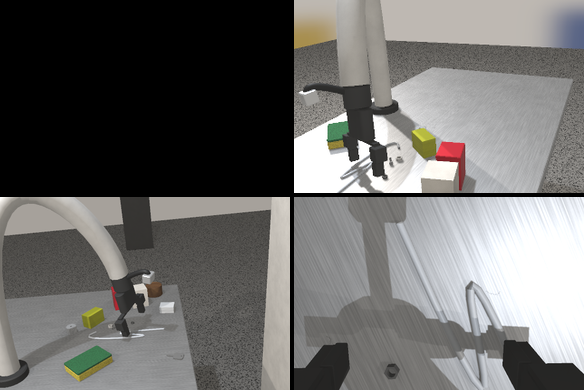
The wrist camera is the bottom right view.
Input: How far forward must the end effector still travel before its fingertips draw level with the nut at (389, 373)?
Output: 2.3 centimeters.
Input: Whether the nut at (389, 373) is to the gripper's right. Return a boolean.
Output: false
